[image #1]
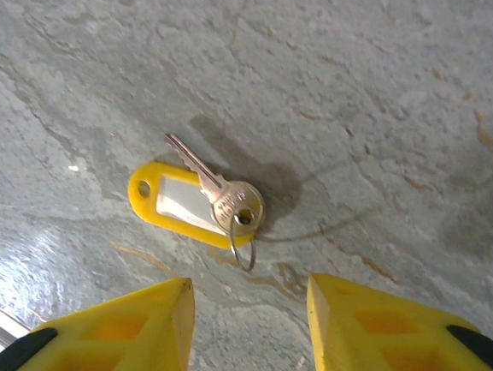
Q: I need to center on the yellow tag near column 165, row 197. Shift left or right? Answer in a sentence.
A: Measured against the claw, the yellow tag near column 165, row 197 lies left.
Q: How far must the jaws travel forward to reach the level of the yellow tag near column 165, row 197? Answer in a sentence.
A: Moving straight along its axis, the tool tip reaches the level of the yellow tag near column 165, row 197 after 3.2 cm.
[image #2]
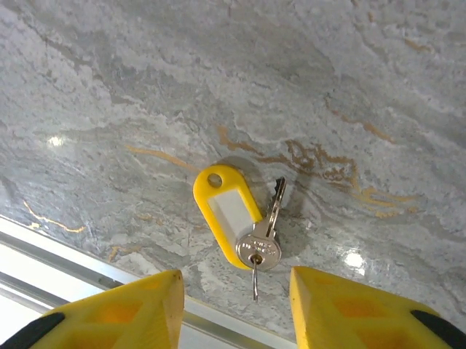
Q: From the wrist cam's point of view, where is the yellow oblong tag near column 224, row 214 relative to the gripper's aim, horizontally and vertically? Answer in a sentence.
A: Getting the TCP in line with the yellow oblong tag near column 224, row 214 takes 0.5 cm left and 0.6 cm up.
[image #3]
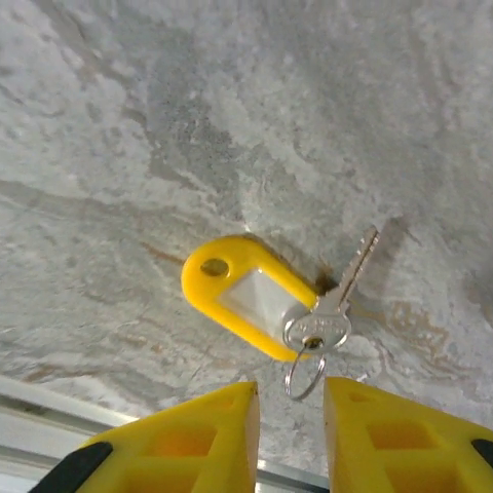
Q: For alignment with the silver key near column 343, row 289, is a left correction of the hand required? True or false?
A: false
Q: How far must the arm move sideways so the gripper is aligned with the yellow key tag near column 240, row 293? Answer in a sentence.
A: To be in line with the yellow key tag near column 240, row 293, the fingertips should slide 1.2 cm left.
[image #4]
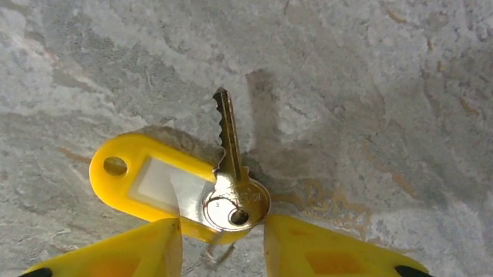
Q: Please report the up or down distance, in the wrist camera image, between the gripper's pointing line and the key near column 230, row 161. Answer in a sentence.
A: For the arm to point straight at the key near column 230, row 161, its up/down shift in the gripper's own frame is 2.1 cm up.
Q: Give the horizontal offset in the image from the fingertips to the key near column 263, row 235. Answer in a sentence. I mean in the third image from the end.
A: Taken left-right from the claw, the key near column 263, row 235 is located 1.1 cm right.
